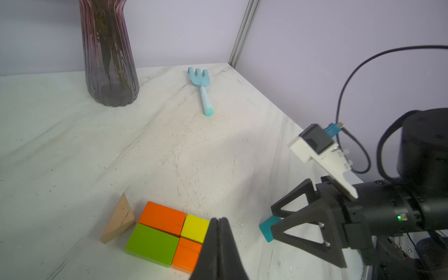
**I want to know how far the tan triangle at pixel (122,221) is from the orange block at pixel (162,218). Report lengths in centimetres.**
5.1 cm

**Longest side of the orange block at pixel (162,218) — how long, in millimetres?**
59 mm

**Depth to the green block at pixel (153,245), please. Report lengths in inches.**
8.0 in

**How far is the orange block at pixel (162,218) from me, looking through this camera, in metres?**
0.227 m

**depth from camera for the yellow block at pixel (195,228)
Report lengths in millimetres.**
233 mm

